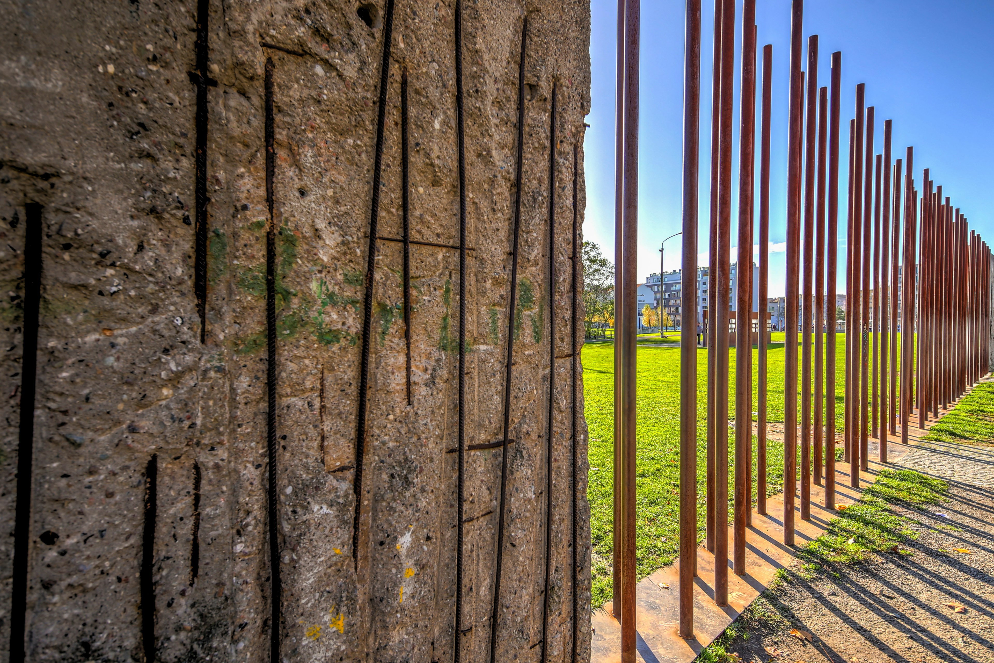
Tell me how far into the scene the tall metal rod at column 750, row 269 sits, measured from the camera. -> 3.60 m.
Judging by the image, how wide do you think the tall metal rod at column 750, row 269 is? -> It's about 0.05 m across.
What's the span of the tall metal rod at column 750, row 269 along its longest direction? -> 3.43 m end to end.
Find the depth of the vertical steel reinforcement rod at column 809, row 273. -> Maybe 4.11 m.
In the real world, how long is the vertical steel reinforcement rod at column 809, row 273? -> Roughly 3.65 m.
